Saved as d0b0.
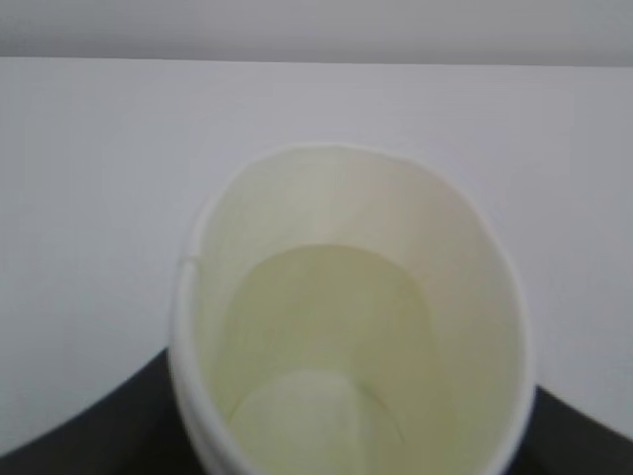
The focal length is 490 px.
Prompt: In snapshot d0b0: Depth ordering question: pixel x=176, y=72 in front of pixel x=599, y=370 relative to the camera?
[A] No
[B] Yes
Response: A

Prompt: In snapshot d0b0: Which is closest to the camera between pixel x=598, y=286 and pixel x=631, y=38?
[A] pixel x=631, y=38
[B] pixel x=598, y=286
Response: B

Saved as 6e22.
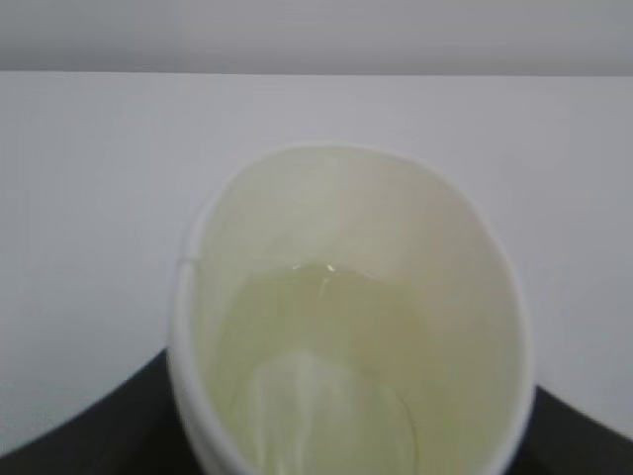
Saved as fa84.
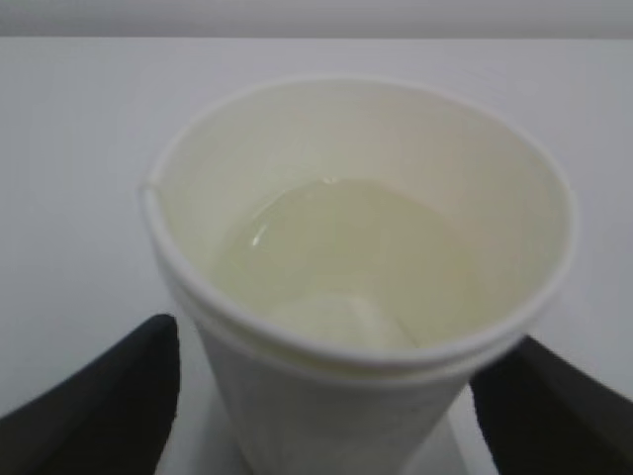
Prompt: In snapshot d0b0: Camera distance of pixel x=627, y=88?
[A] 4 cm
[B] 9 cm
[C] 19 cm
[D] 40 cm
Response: D

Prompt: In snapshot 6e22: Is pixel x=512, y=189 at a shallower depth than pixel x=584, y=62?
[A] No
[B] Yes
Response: B

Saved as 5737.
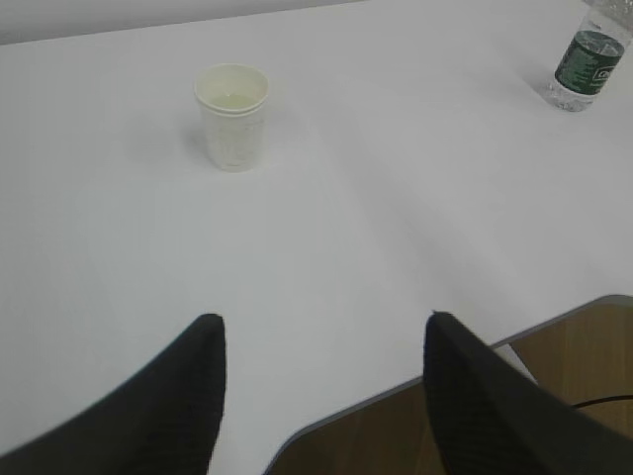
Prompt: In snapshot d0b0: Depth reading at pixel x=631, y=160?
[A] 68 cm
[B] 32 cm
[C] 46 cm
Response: B

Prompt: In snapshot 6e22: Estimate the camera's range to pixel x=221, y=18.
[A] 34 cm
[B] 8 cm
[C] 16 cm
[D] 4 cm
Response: A

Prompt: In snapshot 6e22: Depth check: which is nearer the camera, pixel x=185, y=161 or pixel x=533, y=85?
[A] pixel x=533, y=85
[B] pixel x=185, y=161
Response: B

